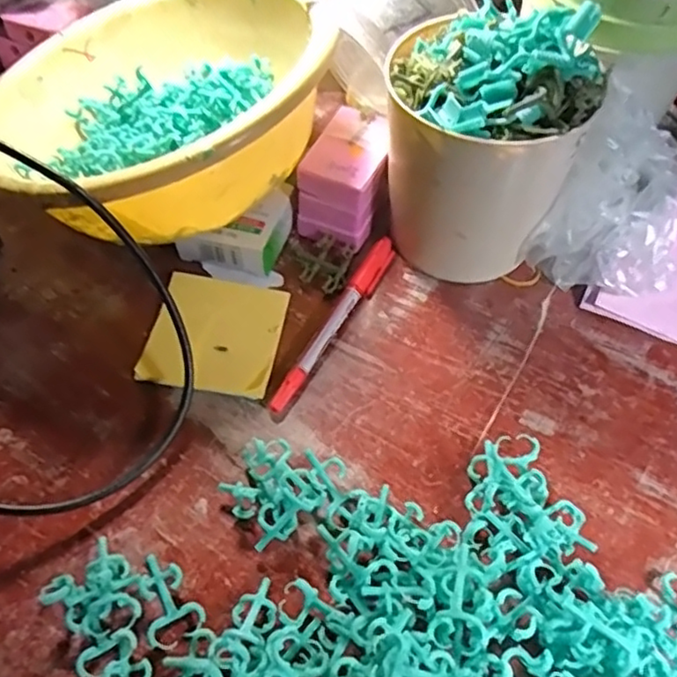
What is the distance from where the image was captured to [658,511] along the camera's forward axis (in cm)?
32.0

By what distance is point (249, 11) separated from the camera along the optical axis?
429 mm

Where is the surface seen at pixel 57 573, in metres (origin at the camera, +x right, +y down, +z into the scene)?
(-0.132, 0.111, 0.296)

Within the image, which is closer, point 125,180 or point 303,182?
point 125,180

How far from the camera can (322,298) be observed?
0.393 m

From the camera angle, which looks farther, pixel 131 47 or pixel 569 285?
pixel 131 47

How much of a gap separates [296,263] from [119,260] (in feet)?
0.372

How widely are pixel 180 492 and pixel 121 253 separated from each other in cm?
16.6

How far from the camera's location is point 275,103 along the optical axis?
0.312m

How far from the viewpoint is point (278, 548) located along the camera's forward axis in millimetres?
306

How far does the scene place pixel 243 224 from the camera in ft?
1.273

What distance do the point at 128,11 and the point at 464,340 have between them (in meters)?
0.332

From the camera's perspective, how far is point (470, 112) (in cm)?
30.5

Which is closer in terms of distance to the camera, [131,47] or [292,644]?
[292,644]

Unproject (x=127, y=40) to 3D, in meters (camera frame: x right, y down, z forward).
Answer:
(-0.151, -0.213, 0.441)

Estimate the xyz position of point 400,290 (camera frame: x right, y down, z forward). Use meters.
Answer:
(0.039, -0.030, 0.398)

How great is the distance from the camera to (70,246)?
15.89 inches

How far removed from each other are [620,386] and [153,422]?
26.4cm

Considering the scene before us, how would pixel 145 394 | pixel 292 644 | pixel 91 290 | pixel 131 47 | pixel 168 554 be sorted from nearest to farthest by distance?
pixel 292 644 < pixel 168 554 < pixel 145 394 < pixel 91 290 < pixel 131 47

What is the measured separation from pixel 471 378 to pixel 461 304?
0.054 metres

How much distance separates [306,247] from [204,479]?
0.172m

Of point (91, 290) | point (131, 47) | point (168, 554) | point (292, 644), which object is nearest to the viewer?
point (292, 644)

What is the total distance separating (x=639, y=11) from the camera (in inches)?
12.84
